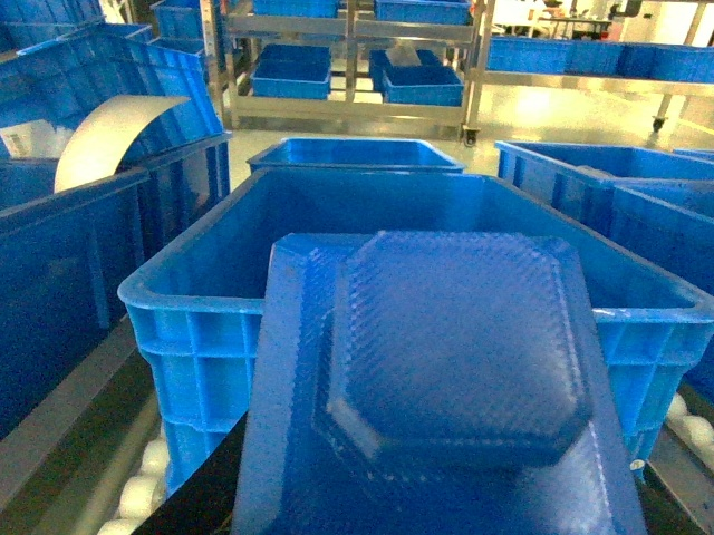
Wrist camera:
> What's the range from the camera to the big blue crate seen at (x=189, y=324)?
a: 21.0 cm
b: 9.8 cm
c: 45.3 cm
a
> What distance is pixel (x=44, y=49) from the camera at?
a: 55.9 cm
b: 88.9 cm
a
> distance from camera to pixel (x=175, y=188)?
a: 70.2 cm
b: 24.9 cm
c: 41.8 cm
a
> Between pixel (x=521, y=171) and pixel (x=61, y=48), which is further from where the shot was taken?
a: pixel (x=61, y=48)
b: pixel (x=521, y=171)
b
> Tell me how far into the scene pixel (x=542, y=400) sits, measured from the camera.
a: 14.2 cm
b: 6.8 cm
b
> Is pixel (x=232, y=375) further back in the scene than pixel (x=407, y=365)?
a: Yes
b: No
a
